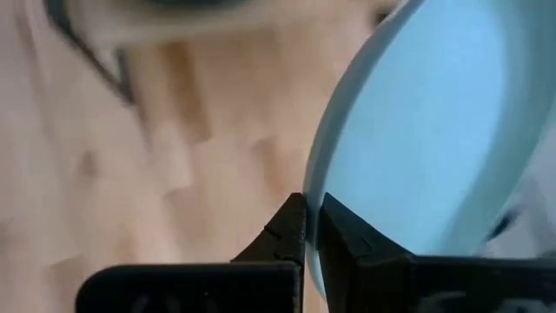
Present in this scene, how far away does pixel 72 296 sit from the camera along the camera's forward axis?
1.033 ft

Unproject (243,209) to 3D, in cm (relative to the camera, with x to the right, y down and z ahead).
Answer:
(-5.0, 6.8, 37.6)

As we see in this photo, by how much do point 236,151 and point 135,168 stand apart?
0.127m

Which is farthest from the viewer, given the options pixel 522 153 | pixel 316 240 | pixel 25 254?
pixel 25 254

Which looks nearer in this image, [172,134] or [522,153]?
[522,153]

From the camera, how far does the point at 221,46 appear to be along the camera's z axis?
0.400 metres

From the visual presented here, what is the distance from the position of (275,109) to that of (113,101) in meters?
0.212

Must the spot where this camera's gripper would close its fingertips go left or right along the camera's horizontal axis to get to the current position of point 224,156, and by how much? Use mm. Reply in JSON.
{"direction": "left", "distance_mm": 86}

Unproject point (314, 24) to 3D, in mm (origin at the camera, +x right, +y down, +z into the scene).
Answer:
(53, -209, 443)

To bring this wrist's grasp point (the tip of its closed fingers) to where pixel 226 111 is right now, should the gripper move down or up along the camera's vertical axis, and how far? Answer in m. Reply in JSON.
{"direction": "up", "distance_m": 0.082}

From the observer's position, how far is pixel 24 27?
0.342 metres

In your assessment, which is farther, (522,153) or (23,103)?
(23,103)

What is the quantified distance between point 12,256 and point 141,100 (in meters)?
0.222

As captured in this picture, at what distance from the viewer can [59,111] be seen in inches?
13.32

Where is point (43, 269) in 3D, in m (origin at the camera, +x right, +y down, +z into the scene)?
(-0.266, 0.125, 0.312)

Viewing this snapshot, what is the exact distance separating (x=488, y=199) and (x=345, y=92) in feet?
0.538

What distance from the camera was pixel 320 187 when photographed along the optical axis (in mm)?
96

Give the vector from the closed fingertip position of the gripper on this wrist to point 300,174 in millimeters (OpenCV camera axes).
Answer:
(17, 5, 293)

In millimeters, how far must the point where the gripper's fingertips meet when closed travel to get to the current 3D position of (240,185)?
278

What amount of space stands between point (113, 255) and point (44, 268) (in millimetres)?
69

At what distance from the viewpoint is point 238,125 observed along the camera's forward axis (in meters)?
0.390

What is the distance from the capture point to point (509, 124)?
0.589 ft

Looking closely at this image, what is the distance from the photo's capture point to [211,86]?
0.389 m

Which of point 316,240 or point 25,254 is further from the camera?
point 25,254

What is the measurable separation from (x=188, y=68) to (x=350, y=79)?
34.2cm

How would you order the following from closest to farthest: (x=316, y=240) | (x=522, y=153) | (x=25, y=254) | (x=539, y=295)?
(x=539, y=295), (x=316, y=240), (x=522, y=153), (x=25, y=254)

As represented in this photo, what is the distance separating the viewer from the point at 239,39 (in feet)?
1.340
